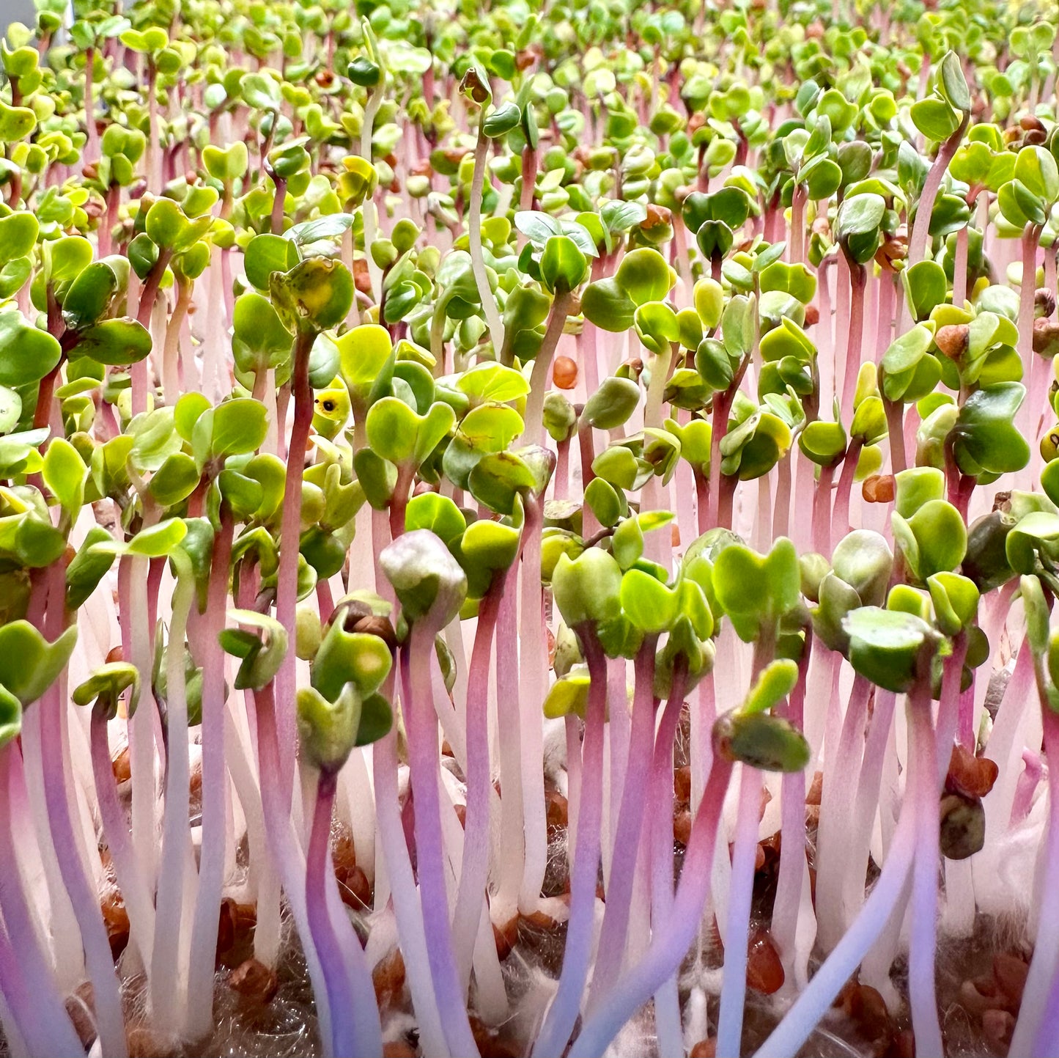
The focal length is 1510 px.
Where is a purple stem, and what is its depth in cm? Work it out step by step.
Position in the image: (209, 788)
Endpoints: (200, 1034), (226, 504)
Apparent size = sqrt((226 - 200)^2 + (1034 - 504)^2) = 531 px
Physical size ≈ 2.4 cm
Distance = focal length * physical size / apparent size = 1510 * 2.4 / 531 = 6.8 cm
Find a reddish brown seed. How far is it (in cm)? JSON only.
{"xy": [116, 922], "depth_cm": 7.5}
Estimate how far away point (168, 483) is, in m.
0.069
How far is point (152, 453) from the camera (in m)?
0.071
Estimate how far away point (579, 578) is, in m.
0.063
